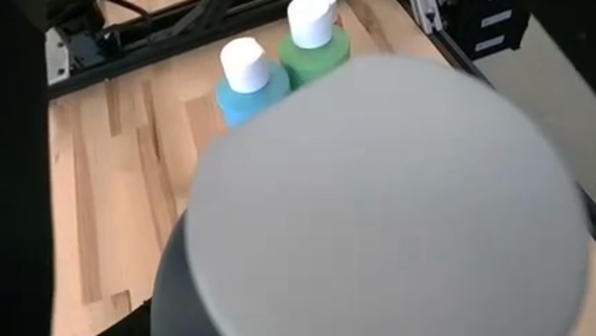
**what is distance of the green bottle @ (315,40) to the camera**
About 31.5 cm.

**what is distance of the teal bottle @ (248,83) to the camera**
About 28.1 cm.

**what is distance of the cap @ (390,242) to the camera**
About 5.1 cm.

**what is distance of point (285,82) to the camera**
About 31.1 cm.

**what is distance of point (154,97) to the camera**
About 53.2 cm.

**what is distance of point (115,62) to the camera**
About 55.1 cm.

